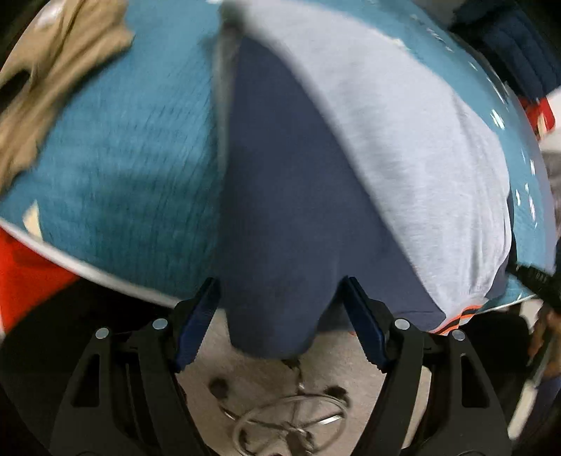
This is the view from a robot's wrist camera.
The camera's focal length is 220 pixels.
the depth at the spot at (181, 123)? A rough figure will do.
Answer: about 118 mm
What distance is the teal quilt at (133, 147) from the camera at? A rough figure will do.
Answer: about 110 mm
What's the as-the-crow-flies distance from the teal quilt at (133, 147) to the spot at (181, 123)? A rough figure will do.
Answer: about 36 mm
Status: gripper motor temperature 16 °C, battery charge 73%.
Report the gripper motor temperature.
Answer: The gripper motor temperature is 16 °C.
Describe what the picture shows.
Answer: A close-up view past two dark gripper fingers shows a folded piece of fabric lying over a patterned surface, with a pale floor and a metal wheel-like base below.
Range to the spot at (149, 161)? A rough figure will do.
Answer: about 112 mm
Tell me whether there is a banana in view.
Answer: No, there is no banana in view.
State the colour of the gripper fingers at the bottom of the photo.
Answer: The gripper fingers are black.
